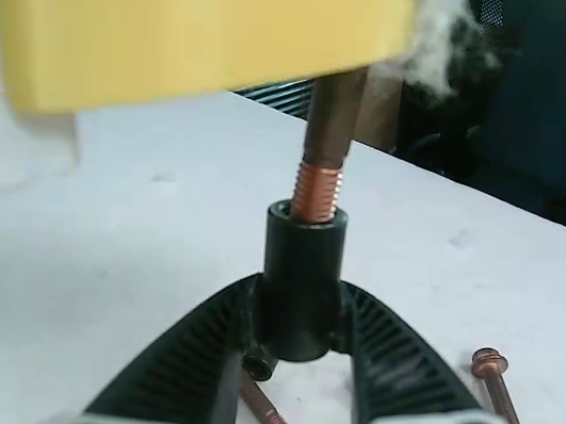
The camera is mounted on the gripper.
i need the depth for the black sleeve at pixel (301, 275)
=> 114 mm.
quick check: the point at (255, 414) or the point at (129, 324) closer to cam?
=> The point at (255, 414).
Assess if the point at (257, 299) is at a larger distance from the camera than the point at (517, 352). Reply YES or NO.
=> NO.
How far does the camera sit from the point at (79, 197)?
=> 375 mm.
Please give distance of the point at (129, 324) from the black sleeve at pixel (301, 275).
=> 187 mm.
